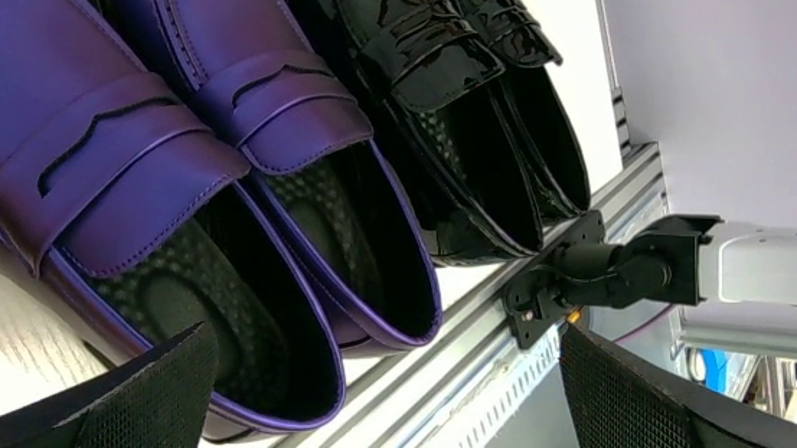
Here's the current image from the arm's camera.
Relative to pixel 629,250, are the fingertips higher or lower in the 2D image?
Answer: lower
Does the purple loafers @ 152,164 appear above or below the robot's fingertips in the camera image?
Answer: above
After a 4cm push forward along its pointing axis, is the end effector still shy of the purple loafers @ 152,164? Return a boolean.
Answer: true
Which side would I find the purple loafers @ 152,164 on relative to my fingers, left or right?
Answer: left
